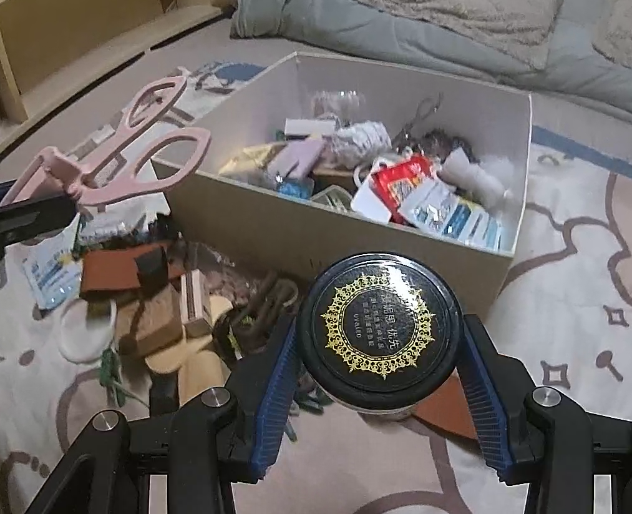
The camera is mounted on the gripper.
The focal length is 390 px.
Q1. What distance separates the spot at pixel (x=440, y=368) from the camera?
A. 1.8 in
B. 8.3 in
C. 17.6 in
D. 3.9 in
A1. D

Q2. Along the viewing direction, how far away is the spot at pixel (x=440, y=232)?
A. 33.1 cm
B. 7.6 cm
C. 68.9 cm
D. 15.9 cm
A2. A

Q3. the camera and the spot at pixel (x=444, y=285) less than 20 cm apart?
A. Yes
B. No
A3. A

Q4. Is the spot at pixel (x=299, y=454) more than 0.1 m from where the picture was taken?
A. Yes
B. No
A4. A

